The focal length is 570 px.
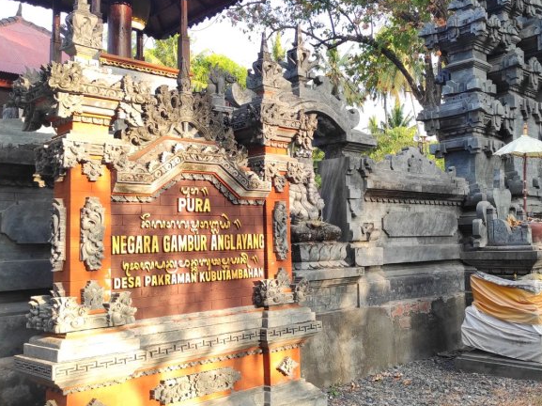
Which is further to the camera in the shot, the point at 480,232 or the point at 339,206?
the point at 480,232

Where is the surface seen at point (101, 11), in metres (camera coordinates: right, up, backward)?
(-3.10, 3.53, -10.70)

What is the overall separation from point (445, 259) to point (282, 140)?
14.9ft

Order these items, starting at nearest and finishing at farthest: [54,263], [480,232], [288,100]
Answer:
[54,263] → [288,100] → [480,232]

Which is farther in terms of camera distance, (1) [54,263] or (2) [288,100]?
(2) [288,100]

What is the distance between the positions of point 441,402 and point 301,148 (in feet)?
10.7

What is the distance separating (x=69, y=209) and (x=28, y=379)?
154 cm

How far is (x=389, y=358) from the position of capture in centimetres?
763

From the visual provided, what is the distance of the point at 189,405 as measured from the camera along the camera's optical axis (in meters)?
4.60

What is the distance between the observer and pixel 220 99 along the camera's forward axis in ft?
21.7

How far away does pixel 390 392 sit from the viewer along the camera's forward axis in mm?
6625

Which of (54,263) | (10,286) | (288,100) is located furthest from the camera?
(288,100)

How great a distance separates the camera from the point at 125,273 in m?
4.44

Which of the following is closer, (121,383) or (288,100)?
(121,383)

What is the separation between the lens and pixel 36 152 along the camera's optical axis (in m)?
4.42

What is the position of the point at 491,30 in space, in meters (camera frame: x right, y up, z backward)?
(4.10, 3.20, -10.12)

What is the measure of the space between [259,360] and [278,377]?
25 cm

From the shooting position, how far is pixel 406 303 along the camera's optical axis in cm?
798

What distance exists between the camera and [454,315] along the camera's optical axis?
28.9 ft

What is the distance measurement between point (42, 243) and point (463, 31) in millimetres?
8066

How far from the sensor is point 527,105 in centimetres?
1091

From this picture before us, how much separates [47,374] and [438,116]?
26.6 ft

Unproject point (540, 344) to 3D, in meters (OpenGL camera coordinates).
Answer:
(3.36, -1.77, -6.85)
